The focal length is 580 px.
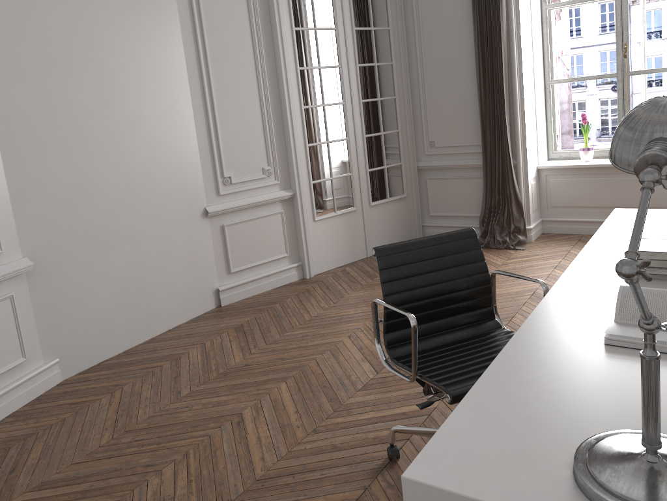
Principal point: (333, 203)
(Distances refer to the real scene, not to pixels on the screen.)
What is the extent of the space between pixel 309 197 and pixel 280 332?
4.94 ft

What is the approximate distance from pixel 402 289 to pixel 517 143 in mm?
3564

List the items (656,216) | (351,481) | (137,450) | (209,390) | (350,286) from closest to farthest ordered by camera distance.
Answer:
1. (351,481)
2. (137,450)
3. (656,216)
4. (209,390)
5. (350,286)

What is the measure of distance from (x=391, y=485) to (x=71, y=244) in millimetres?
2463

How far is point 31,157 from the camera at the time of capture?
3.41 m

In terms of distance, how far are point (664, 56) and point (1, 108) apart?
782 cm

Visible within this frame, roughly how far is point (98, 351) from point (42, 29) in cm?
205

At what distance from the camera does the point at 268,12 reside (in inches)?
189

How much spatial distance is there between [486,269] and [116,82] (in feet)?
9.14

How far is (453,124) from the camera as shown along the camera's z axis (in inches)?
227

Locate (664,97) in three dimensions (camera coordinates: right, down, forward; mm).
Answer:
(635, -204, 1106)

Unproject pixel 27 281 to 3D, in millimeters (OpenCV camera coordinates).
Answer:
(-1805, 458, 3398)

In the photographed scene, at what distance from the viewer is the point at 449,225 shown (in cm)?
598

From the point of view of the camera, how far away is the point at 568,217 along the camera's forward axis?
5668 millimetres

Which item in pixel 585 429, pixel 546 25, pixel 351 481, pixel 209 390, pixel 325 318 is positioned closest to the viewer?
pixel 585 429

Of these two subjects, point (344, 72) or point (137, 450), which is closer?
point (137, 450)

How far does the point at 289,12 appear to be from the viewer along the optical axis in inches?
192

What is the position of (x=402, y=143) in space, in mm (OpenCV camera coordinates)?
(697, -606, 5837)

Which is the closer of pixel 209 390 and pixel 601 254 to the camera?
pixel 601 254

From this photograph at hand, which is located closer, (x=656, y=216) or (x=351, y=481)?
(x=351, y=481)

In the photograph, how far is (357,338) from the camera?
3731 mm

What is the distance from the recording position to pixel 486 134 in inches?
216

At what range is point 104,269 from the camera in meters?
3.82
